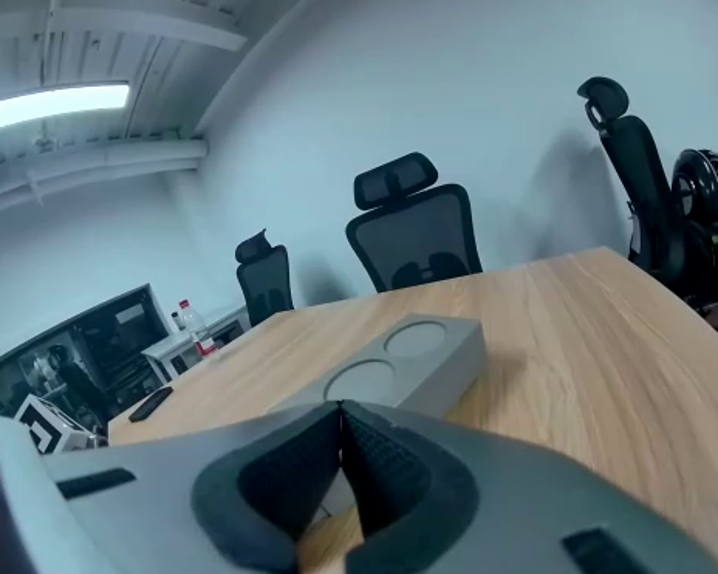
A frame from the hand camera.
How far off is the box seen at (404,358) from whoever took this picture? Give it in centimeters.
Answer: around 24.8 centimeters
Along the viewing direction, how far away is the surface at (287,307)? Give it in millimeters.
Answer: around 1455 millimeters
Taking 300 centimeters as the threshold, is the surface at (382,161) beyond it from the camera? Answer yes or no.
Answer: no
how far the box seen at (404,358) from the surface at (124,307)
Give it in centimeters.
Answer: around 292.1 centimeters
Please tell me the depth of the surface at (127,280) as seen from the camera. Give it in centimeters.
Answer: around 177.1 centimeters
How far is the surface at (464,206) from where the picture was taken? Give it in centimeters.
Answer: around 90.4 centimeters
